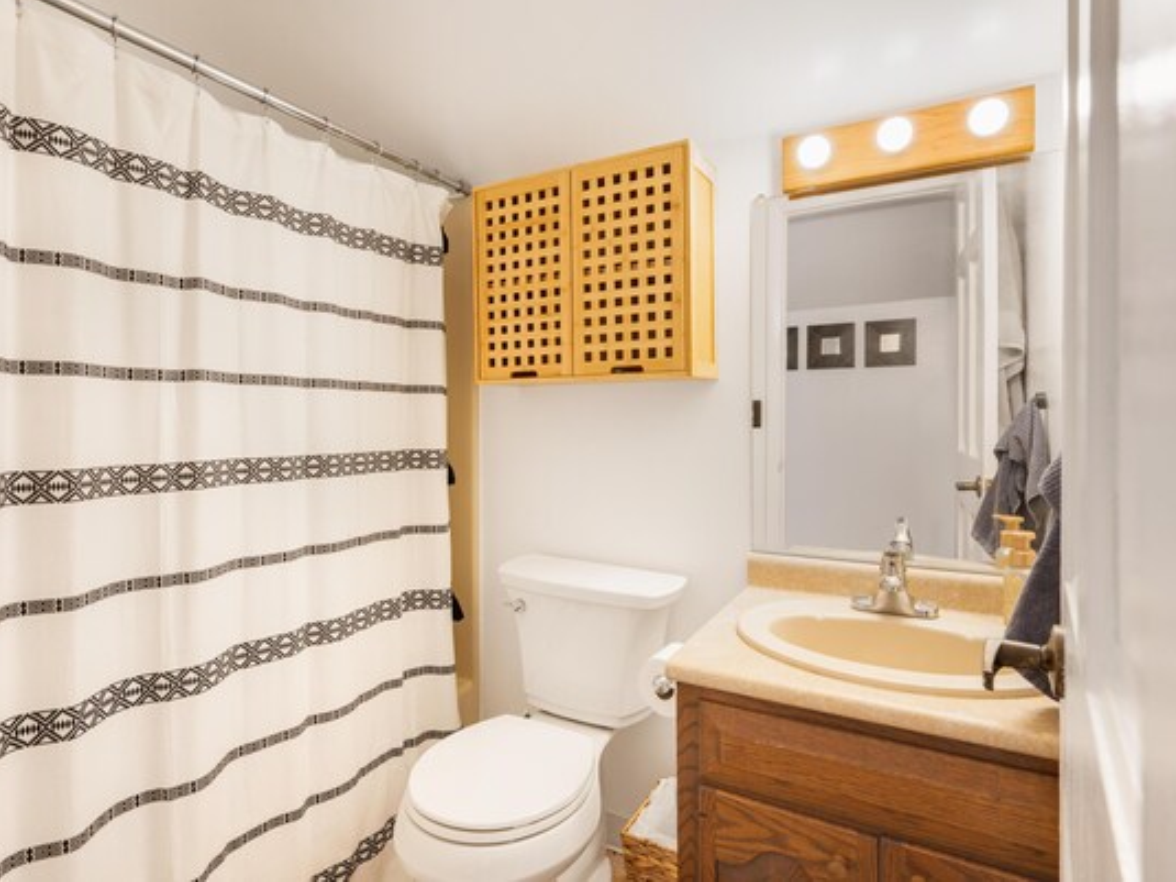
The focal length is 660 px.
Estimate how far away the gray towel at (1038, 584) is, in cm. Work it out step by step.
Edges: (1056, 457), (1026, 679)
Actual size: about 34.1 cm
Apparent size = sqrt((1056 - 1026)^2 + (679 - 457)^2) = 224 px
Distance from the camera = focal length * actual size / apparent size = 660 * 34.1 / 224 = 100.5 cm
